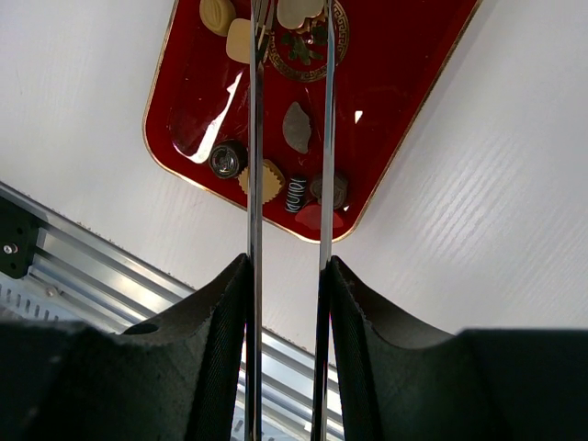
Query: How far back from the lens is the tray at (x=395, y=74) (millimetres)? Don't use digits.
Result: Two hundred twenty-four millimetres
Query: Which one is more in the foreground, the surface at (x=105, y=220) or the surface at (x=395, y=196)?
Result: The surface at (x=395, y=196)
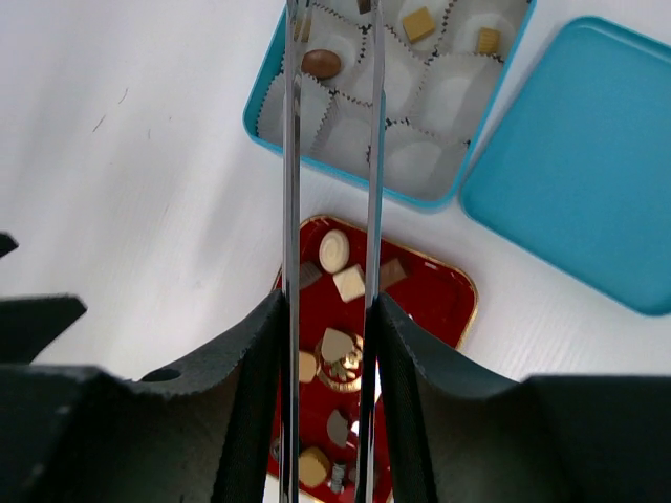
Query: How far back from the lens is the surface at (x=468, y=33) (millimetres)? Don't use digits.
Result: Three hundred forty-three millimetres
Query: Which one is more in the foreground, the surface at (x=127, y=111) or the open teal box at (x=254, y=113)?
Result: The open teal box at (x=254, y=113)
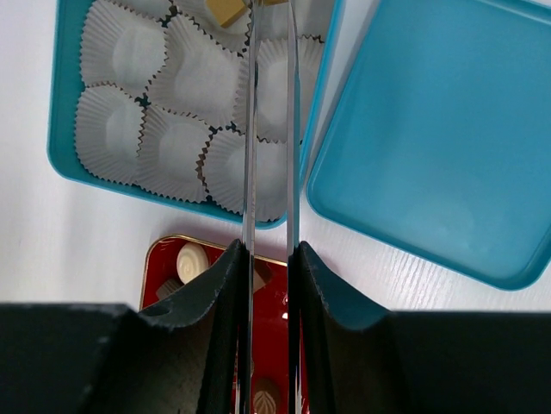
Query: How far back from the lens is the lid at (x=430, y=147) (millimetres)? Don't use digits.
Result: Two hundred fifty-one millimetres
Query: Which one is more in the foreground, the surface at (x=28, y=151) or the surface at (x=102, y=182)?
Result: The surface at (x=102, y=182)
